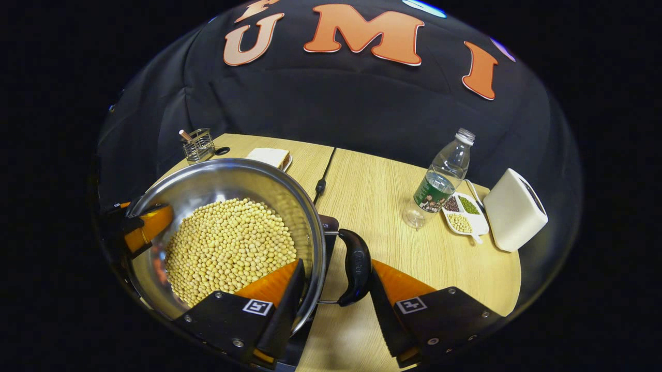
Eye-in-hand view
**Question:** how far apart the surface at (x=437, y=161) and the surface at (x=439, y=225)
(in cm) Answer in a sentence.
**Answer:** It's about 17.2cm.

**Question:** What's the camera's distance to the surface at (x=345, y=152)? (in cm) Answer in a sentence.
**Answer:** The surface at (x=345, y=152) sits about 51.3cm away.

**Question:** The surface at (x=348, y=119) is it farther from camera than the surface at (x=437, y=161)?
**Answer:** yes

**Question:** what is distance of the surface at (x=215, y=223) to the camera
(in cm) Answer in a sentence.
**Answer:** The camera is 18.4cm from the surface at (x=215, y=223).

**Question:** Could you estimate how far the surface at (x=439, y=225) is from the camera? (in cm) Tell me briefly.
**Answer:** About 30.4cm.

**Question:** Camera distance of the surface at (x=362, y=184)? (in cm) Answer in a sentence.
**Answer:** I'd say 39.0cm.

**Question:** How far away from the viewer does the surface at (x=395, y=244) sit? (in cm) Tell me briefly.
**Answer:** 26.6cm or so.

